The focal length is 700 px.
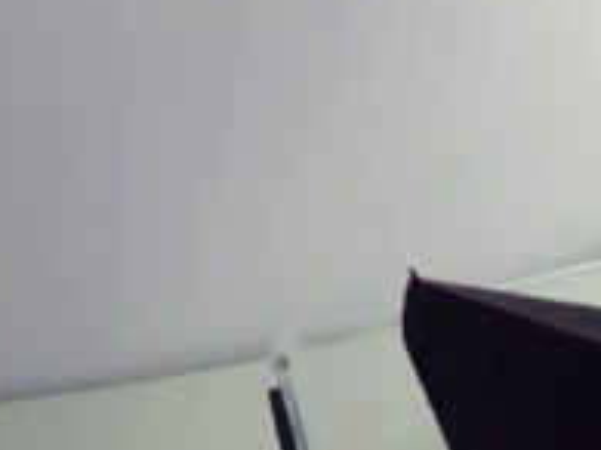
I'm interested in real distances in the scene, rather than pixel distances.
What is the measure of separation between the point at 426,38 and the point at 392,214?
0.646 ft

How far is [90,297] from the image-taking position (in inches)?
27.78

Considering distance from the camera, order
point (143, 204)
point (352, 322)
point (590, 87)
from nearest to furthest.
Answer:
point (352, 322) → point (143, 204) → point (590, 87)

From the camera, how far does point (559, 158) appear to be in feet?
2.748

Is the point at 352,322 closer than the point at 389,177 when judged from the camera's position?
Yes

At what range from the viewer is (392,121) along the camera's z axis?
2.447ft

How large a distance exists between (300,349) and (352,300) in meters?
0.323

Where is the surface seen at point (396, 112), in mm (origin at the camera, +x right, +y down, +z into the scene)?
(104, -119, 743)

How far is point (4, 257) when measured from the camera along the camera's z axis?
2.175 feet

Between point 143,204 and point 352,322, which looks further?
point 143,204

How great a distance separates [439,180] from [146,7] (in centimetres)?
37.8

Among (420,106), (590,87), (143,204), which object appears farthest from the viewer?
(590,87)

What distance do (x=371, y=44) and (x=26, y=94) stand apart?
354mm

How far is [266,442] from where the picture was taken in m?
0.636

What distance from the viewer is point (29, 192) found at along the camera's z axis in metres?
0.649

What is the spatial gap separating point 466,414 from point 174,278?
65.5 centimetres

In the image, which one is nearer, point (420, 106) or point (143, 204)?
point (143, 204)

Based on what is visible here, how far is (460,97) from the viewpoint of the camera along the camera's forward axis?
0.763m

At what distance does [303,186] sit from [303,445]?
0.399 meters

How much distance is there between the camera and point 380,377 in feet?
1.650

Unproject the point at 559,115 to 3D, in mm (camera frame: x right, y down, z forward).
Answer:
(323, -124, 817)

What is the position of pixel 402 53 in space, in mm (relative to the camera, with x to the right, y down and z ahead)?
(111, -178, 724)

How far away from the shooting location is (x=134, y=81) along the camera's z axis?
0.646 meters
